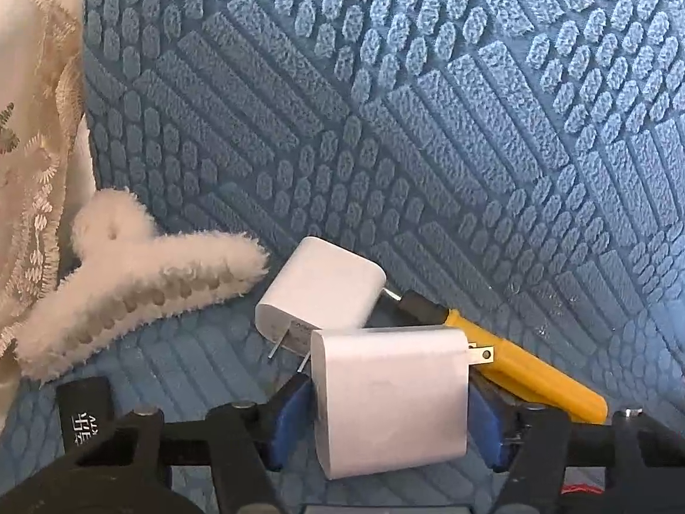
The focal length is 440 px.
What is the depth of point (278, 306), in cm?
16.7
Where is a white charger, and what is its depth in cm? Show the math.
Location: (391, 391)
Endpoints: (401, 327), (406, 467)
Size in pixels = √((406 − 401)² + (467 − 327)²) = 140 px
Actual size ≈ 4.4 cm
Depth = focal length × actual size / size in pixels = 440 × 4.4 / 140 = 13.8 cm
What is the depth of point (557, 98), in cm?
14.6
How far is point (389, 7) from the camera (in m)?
0.137
